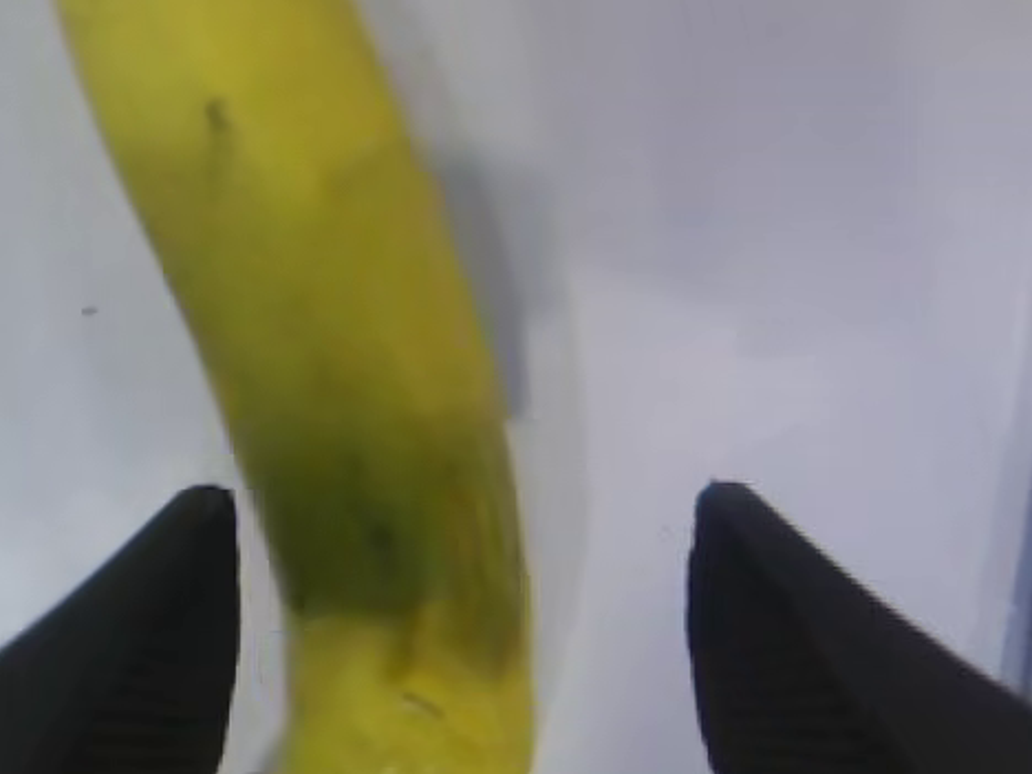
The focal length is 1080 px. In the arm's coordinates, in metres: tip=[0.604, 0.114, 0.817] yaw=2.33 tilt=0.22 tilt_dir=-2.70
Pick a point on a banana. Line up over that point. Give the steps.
Banana: pixel (285, 201)
Going straight down, the gripper lands at: (467, 561)
Gap right in the image: about -0.020 m
Gap up in the image: about 0.040 m
Image right, in the arm's axes = (cos(yaw), sin(yaw)) = (cos(2.33), sin(2.33)) = (-0.688, 0.725)
Image up, in the arm's axes = (-sin(yaw), cos(yaw)) = (-0.725, -0.688)
Move = gap right * image right + gap up * image up = -0.020 * (-0.688, 0.725) + 0.040 * (-0.725, -0.688) = (-0.015, -0.042) m
New position = tip + move = (0.604, 0.114) + (-0.015, -0.042) = (0.589, 0.072) m
Distance to move = sqrt((-0.015)^2 + (-0.042)^2) = 0.045 m
Lined up before the move (within 0.02 m)? 0.045 >= 0.02, so no
